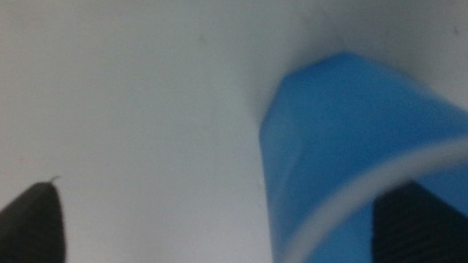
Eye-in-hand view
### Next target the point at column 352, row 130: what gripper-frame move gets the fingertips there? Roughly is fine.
Right: 37 millimeters; up: 4 millimeters; forward: 32 millimeters.

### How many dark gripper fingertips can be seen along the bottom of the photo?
There appear to be two.

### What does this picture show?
It is a blurry close-up of a blue object with a pale curved band across it, against a plain greyish-white surface, with dark shapes at the lower edges that are probably the gripper's fingers.

